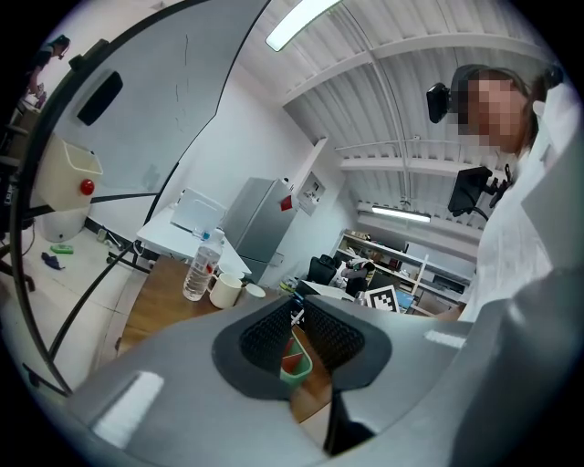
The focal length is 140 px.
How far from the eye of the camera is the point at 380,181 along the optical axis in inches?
99.60

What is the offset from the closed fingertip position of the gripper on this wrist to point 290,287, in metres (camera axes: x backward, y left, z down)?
(-0.353, 0.018, 0.144)

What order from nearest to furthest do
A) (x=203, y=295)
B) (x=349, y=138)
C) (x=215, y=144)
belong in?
(x=203, y=295) → (x=215, y=144) → (x=349, y=138)

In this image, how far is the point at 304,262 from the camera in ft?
8.524

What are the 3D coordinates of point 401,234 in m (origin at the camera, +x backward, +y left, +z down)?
(-3.047, -2.784, 0.081)

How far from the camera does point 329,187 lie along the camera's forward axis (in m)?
2.530

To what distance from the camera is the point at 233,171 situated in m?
1.572

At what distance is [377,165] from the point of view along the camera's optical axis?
2.020 meters

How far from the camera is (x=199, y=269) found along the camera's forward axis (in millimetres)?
333

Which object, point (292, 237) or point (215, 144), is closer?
point (215, 144)

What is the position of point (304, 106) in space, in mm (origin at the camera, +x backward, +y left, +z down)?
(-1734, -170, -1995)

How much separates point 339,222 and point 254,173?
2.205 metres

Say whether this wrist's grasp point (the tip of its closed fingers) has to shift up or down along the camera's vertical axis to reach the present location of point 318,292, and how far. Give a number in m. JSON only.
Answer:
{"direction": "down", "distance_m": 0.205}

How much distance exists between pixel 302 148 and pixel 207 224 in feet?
6.608

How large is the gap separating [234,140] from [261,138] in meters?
0.380

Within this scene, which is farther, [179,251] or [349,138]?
[349,138]

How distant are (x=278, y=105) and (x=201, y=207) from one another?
79.71 inches

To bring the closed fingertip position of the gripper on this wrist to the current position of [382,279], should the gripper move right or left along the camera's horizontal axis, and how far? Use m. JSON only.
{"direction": "right", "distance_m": 1.423}

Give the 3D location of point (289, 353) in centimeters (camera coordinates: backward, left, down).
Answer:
(-28.5, 1.0, 31.2)

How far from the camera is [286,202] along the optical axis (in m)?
1.490

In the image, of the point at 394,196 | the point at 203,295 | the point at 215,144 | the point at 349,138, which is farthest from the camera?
the point at 394,196

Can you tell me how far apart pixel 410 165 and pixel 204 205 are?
2561 mm

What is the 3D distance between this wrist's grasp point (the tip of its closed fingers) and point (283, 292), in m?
0.394

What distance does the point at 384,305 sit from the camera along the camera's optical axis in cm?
23.0

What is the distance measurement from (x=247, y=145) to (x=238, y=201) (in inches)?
30.51

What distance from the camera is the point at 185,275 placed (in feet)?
1.393

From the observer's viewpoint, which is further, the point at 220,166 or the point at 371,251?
the point at 371,251
